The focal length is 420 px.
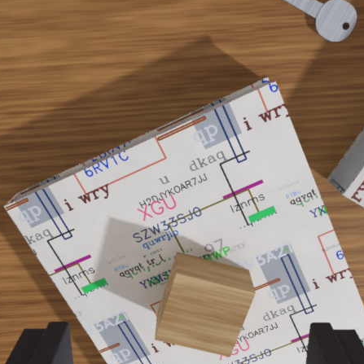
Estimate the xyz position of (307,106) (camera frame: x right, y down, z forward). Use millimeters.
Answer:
(74, -44, 246)

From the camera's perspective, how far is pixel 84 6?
22.8 centimetres

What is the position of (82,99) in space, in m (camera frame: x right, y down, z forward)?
(-0.057, -0.048, 0.245)

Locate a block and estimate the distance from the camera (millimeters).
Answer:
[204, 305], 237 millimeters

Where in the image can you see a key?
(321,12)

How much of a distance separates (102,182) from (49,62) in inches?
2.90

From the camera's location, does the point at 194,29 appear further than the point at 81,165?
No

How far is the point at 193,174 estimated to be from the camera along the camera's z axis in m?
0.237

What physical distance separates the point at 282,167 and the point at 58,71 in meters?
0.137

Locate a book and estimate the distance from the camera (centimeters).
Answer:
(208, 211), 24.4 centimeters

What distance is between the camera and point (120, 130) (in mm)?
251

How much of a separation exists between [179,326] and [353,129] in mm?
154

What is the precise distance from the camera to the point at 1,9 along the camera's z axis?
0.750ft

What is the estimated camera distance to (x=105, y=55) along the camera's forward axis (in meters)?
0.237

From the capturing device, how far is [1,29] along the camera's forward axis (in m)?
0.232

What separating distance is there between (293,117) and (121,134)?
0.336ft

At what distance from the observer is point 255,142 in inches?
9.08

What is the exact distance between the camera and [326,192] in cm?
26.4
